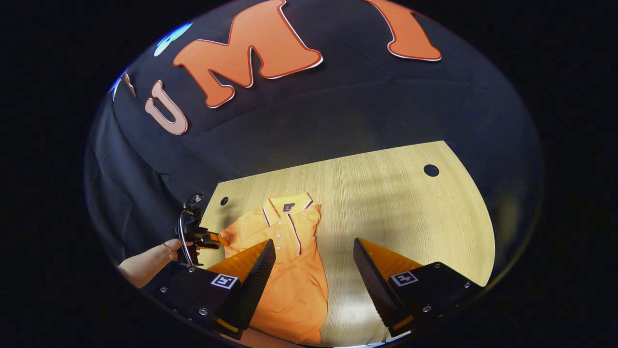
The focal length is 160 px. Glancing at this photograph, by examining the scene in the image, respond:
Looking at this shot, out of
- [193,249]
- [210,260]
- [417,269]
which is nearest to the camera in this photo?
[417,269]

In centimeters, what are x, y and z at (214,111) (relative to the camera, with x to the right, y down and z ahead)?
(-30.1, -23.8, 37.7)

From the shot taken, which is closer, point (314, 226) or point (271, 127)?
point (314, 226)

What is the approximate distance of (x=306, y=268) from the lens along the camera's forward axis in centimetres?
32.5

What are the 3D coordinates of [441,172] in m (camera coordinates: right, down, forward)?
(0.412, -0.019, 0.355)

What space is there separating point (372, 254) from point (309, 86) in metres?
0.388

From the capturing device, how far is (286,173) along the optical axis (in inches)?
24.59

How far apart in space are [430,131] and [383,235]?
41.3 cm

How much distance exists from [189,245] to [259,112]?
1.548 feet

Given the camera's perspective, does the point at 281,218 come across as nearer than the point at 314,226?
No

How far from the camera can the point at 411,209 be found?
33.5 cm

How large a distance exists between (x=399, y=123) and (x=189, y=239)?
711mm

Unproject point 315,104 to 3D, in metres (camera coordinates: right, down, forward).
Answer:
(0.014, -0.219, 0.365)

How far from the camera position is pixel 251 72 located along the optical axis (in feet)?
0.892

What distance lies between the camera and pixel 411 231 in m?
0.296

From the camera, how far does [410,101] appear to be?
1.005 ft

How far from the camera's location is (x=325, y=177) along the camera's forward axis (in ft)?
1.752

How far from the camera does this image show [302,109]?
38.4 centimetres

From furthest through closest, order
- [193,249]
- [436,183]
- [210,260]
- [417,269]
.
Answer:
[210,260]
[436,183]
[193,249]
[417,269]

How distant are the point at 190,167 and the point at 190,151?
109 mm

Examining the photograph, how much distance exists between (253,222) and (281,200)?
0.132 metres

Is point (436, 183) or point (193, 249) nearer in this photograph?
point (193, 249)

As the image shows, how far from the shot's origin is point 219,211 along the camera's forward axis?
1.957 feet
